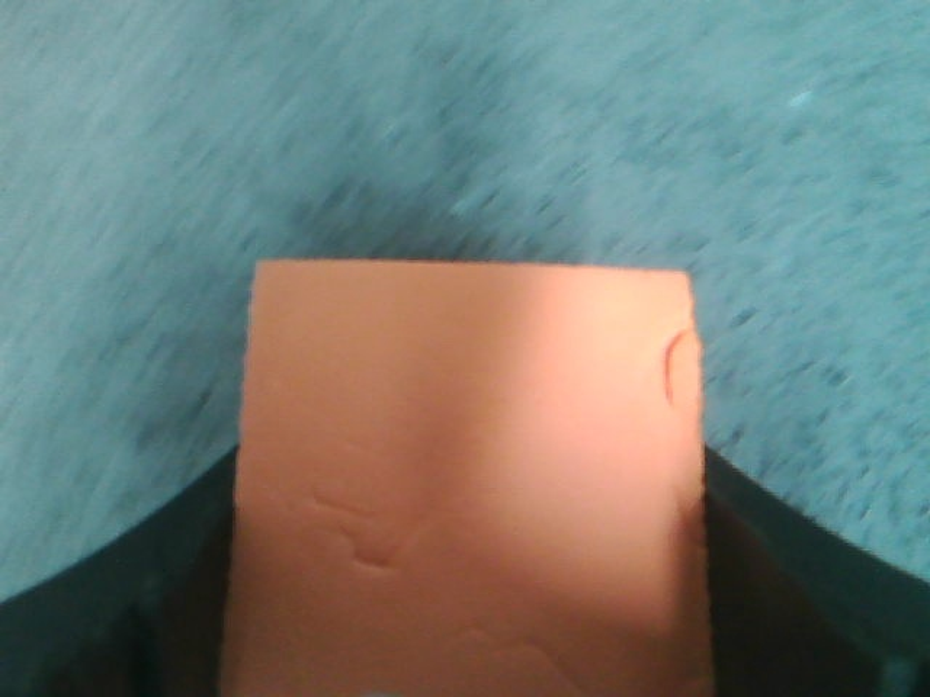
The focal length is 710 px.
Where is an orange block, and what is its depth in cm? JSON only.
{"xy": [470, 485], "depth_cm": 9.1}
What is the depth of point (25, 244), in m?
0.170
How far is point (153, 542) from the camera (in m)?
0.082
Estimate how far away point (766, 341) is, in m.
0.155
